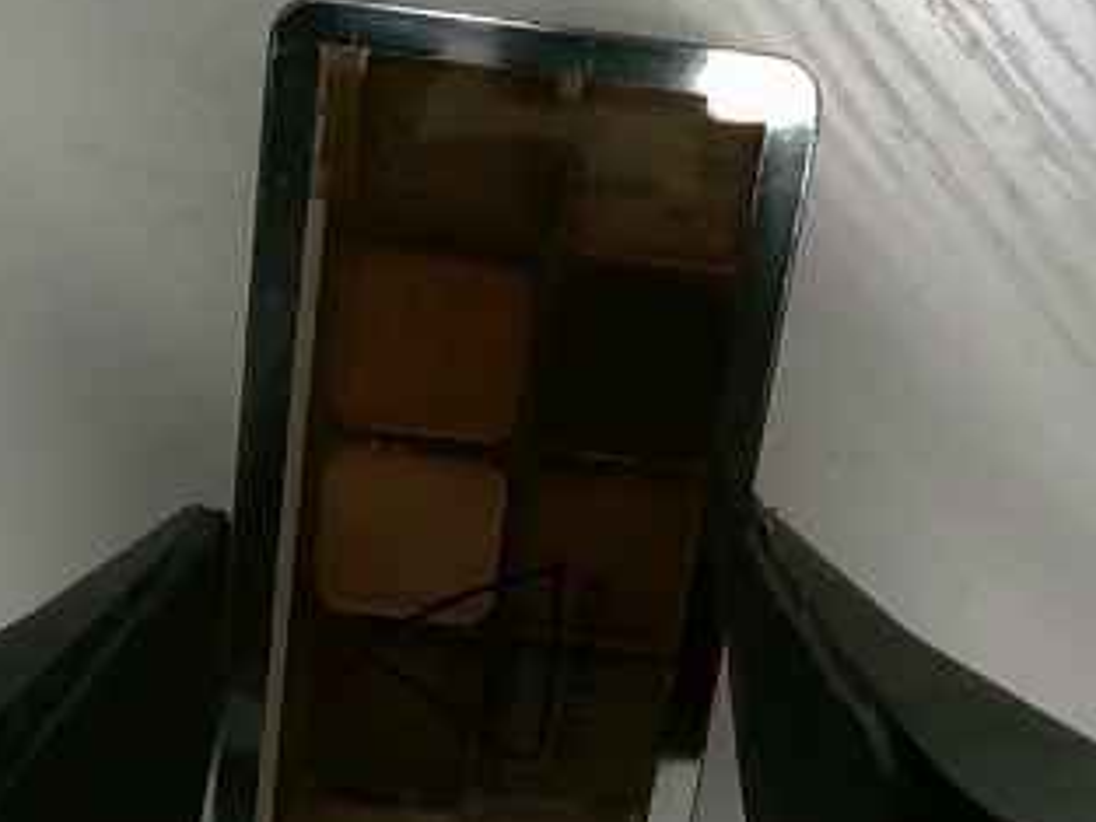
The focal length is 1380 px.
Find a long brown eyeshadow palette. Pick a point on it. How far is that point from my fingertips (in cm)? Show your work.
Where the fingertips would meet: pixel (482, 540), depth ≈ 14.9 cm
Long brown eyeshadow palette: pixel (512, 369), depth ≈ 13.5 cm
Forward = object depth - fingertip depth = 13.5 - 14.9 = -1.4 cm
Right of the fingertips ≈ 0.4 cm
Down from the fingertips ≈ -1.8 cm
Straight-line distance = √(forward² + right² + down²) = √((-1.4)² + 0.4² + (-1.8)²) = 2.3 cm
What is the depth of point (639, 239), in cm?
13.1
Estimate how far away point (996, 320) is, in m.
0.160
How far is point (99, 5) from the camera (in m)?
0.154
